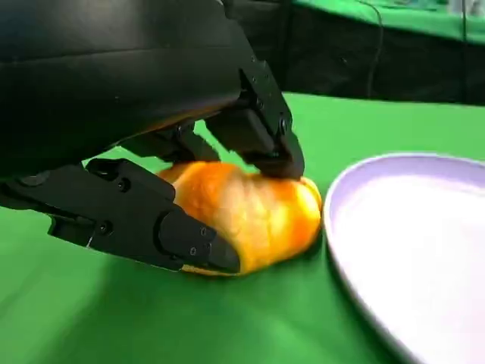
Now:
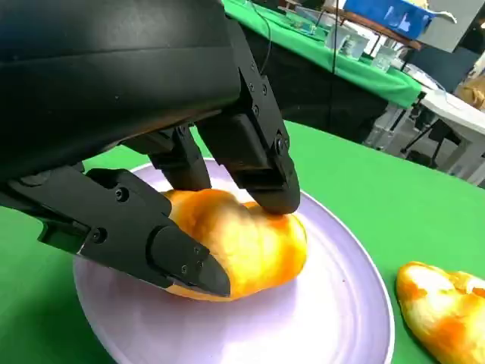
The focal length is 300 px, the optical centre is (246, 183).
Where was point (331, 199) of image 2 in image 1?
out of view
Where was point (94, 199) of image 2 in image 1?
on the gripper
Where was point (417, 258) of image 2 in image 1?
out of view
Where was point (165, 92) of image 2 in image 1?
on the gripper
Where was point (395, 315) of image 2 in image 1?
out of view
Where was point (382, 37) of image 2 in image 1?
out of view
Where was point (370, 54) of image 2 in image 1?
out of view
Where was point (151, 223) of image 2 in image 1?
on the gripper
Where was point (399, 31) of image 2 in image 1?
out of view
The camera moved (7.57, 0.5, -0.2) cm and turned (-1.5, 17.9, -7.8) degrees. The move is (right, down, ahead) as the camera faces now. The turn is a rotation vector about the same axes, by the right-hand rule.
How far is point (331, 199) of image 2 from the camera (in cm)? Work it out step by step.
Same point in image 1: out of view, so can't triangulate
Depth by eye ≈ 32.6 cm
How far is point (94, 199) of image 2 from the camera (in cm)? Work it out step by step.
Same point in image 1: it moves with the camera, so can't triangulate
Depth by eye ≈ 8.1 cm
